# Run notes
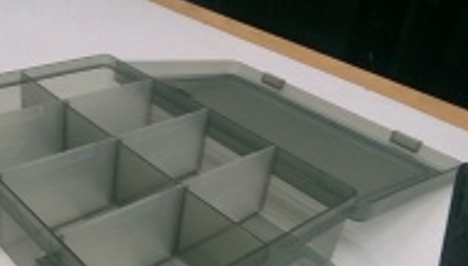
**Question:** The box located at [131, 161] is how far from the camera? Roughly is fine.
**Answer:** 0.25 meters

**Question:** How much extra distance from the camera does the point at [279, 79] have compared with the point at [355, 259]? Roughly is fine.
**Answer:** 0.16 meters

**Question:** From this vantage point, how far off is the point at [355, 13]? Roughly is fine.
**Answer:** 1.57 meters

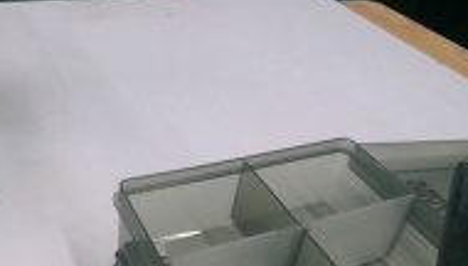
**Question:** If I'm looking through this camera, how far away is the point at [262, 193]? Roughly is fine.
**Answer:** 0.25 meters

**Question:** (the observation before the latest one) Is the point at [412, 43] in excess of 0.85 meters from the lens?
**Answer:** Yes

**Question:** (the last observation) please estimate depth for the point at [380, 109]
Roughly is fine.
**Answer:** 0.42 meters

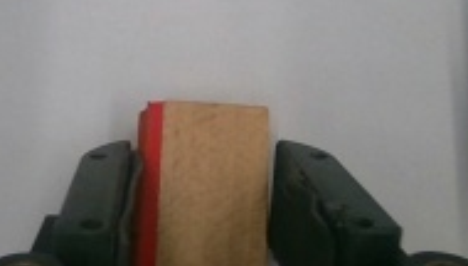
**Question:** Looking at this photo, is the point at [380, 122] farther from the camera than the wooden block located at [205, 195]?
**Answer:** Yes

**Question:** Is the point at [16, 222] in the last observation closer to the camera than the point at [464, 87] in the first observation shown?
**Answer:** Yes

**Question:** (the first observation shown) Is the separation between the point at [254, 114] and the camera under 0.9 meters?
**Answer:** Yes

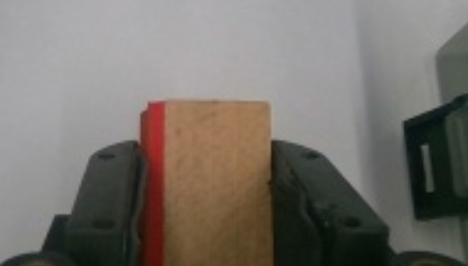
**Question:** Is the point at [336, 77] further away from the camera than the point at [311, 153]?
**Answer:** Yes

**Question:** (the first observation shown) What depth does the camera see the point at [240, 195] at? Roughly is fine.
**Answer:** 0.27 meters

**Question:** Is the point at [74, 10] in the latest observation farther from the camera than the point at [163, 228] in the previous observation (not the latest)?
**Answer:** Yes

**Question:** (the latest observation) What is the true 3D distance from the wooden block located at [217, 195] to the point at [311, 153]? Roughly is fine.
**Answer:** 0.02 meters

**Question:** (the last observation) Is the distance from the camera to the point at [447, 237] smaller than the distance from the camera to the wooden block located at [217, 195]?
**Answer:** No

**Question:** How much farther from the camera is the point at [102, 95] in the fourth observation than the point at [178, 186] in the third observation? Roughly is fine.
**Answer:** 0.05 meters

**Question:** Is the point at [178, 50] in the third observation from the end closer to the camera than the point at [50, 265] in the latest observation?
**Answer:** No

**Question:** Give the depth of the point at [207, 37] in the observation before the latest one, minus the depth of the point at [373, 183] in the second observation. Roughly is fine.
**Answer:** -0.16 meters

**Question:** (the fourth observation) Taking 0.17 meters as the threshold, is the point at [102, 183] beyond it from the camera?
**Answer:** No

